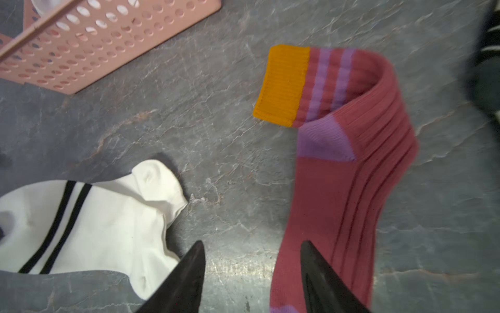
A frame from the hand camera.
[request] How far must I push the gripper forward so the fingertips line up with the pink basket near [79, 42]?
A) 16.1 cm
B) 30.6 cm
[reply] A
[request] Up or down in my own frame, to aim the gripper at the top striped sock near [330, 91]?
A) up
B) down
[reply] A
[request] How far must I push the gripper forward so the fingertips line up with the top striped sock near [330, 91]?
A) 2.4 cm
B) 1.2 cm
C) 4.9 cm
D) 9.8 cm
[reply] D
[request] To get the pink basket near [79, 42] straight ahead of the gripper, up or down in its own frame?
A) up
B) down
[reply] A
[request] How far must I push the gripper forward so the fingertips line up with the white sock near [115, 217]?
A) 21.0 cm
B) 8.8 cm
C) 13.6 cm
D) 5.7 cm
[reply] B
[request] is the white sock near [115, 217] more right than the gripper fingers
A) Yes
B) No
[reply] B
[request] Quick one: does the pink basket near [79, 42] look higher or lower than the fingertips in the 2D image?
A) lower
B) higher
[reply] B
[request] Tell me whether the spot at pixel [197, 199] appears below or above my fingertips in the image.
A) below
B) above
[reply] B
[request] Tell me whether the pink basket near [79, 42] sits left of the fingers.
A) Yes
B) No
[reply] A
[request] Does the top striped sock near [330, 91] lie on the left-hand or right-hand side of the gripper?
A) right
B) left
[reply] A
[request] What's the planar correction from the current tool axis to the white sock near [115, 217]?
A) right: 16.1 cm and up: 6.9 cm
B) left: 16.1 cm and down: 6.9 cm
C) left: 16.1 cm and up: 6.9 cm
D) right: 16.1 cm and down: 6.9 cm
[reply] B
